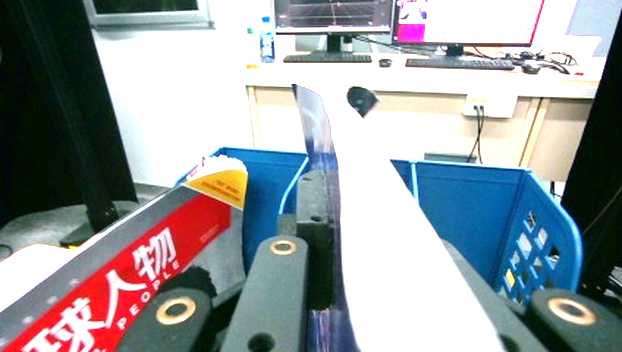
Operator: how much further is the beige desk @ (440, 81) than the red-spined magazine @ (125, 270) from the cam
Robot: 1.050 meters
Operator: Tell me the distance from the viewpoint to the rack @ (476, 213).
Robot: 0.256 meters
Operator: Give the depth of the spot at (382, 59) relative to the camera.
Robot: 1.423 meters
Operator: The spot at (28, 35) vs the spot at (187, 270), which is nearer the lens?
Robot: the spot at (187, 270)
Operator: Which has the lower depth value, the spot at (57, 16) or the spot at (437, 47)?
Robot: the spot at (57, 16)
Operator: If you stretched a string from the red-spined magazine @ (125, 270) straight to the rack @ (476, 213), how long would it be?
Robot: 0.253 meters
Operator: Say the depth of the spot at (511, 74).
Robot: 1.254 meters
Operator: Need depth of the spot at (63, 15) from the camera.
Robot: 1.196 meters
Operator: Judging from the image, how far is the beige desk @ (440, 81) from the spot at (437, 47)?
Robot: 0.486 meters
